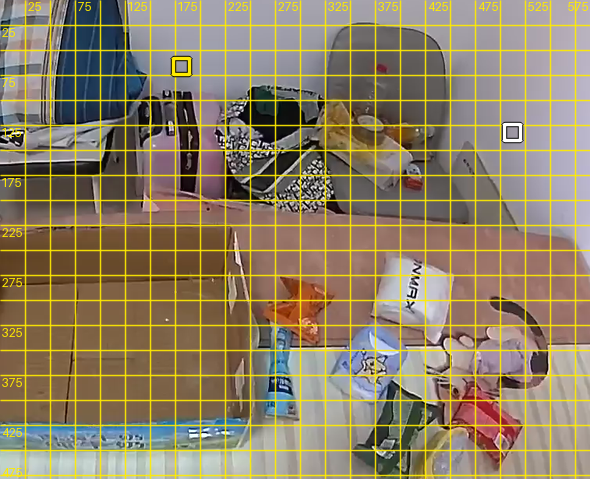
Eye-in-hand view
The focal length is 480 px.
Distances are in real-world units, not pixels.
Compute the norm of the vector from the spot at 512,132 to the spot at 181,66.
37.6 inches
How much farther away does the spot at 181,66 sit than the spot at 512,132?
7.3 inches
